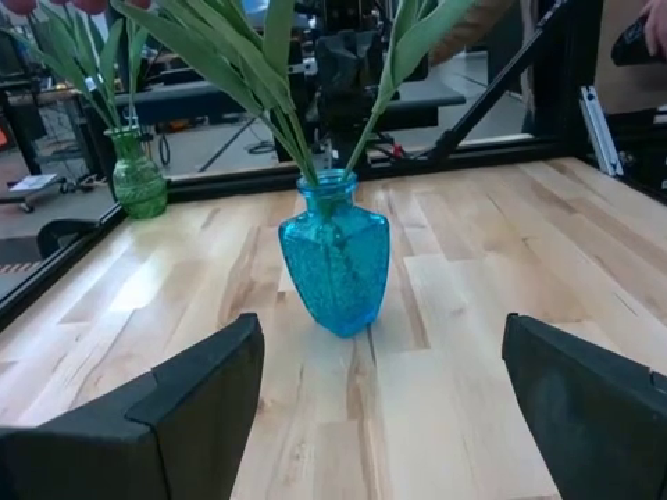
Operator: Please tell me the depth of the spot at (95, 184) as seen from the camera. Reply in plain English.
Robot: The camera is 432.2 centimeters from the spot at (95, 184).
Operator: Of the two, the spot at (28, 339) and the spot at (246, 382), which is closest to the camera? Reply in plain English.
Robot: The spot at (246, 382) is closer.
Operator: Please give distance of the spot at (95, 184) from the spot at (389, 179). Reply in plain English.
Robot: Just about 432.5 centimeters.
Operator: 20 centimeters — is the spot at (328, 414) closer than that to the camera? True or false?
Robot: False
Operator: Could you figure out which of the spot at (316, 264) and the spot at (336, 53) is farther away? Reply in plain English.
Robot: Probably the spot at (336, 53).
